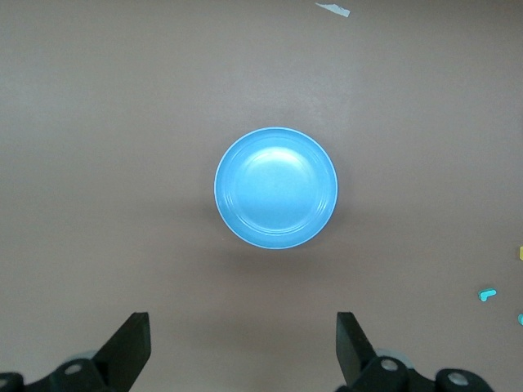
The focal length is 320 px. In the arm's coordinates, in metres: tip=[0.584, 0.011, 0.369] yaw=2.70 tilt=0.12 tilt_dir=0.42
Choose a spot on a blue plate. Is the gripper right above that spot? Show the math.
Blue plate: at (274, 181)
Where the gripper would land: (275, 196)
Offset right in the picture ≈ -0.002 m
Offset up in the picture ≈ 0.025 m
Picture right, in the arm's axes = (cos(yaw), sin(yaw)) = (cos(2.70), sin(2.70)) = (-0.904, 0.427)
Picture up, in the arm's axes = (-sin(yaw), cos(yaw)) = (-0.427, -0.904)
Move = offset right × picture right + offset up × picture up = -0.002 × (-0.904, 0.427) + 0.025 × (-0.427, -0.904) = (-0.009, -0.023) m
Goal = tip + move = (0.584, 0.011) + (-0.009, -0.023) = (0.575, -0.012) m
Length of the move = √((-0.009)² + (-0.023)²) = 0.025 m
Lined up (within 0.02 m)? 0.025 ≥ 0.02, so no
